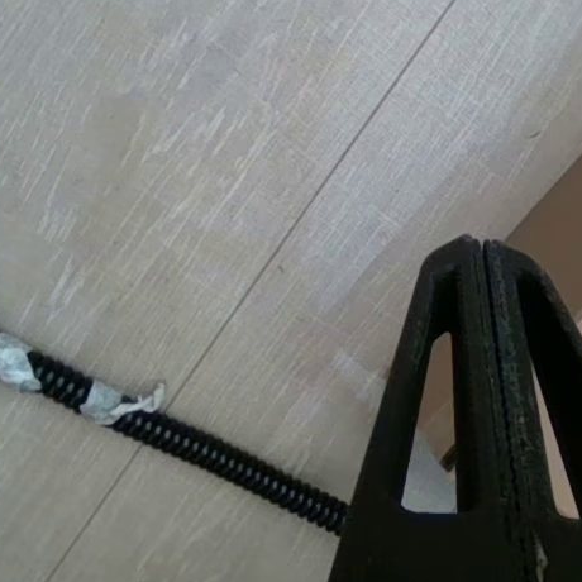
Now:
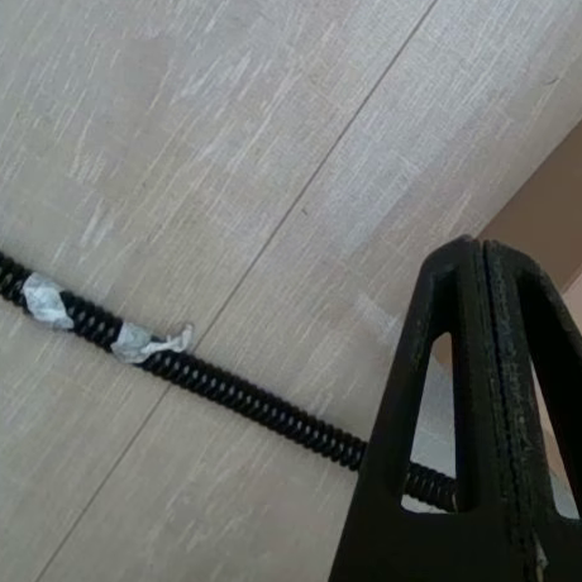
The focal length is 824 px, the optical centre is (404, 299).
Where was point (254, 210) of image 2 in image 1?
[229, 267]
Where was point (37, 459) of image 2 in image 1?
[3, 520]
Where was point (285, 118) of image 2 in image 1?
[261, 174]
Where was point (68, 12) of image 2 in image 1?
[37, 69]
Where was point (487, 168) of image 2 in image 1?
[469, 223]
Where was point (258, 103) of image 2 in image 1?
[233, 159]
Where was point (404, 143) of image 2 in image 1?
[383, 198]
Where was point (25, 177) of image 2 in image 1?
out of view
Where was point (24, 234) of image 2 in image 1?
out of view
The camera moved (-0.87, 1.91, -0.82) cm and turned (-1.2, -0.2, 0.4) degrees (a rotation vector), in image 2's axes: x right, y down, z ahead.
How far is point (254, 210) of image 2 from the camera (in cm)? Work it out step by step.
Same point in image 1: (229, 267)
Lens distortion: small
Without the rotation = (229, 267) rotated by (1.2, 0.2, -0.4) degrees = (232, 251)
Shift in y = 251 - 210 = 41 px
Pixels from centre = 251 - 299 = -48 px
Depth = (focal length × move down - pixels from centre × move ahead) / shift = (824 × 1.91 - (-48) × (-0.82)) / 41 = (1573.84 - 39.36) / 41 = 1534.48 / 41 = 37.4 cm
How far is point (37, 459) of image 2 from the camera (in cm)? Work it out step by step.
Same point in image 1: (3, 520)
Lens distortion: small
Without the rotation = (3, 520) rotated by (1.2, 0.2, -0.4) degrees = (10, 504)
Shift in y = 504 - 459 = 45 px
Pixels from centre = 504 - 299 = 205 px
Depth = (focal length × move down - pixels from centre × move ahead) / shift = (824 × 1.91 - 205 × (-0.82)) / 45 = (1573.84 - (-168.1)) / 45 = 1741.94 / 45 = 38.7 cm
